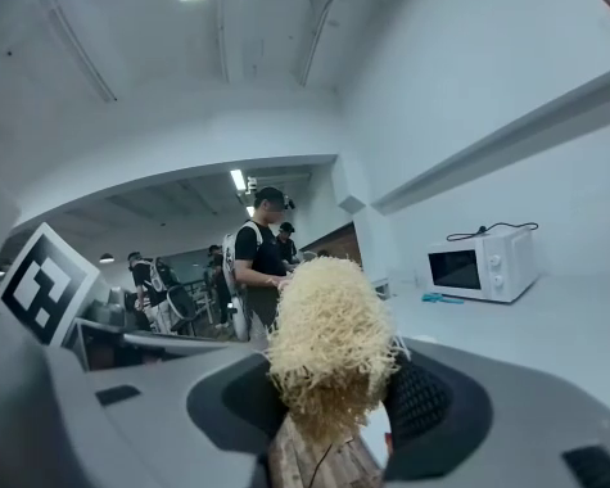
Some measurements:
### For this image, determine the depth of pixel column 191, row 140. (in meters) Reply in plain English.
From the viewpoint of this photo, pixel column 191, row 140 is 1.664 m away.

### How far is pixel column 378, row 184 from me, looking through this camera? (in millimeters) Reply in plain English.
From where the picture was taken, pixel column 378, row 184 is about 1637 mm away.

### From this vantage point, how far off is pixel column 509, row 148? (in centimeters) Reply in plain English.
Pixel column 509, row 148 sits 58.7 cm from the camera.

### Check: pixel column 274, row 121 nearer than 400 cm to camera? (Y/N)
Y

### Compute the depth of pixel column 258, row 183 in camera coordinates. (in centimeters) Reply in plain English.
The camera sees pixel column 258, row 183 at a depth of 374.2 cm.

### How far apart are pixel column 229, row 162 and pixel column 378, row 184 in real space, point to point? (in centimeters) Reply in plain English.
distance from pixel column 229, row 162 to pixel column 378, row 184 is roughly 141.4 cm

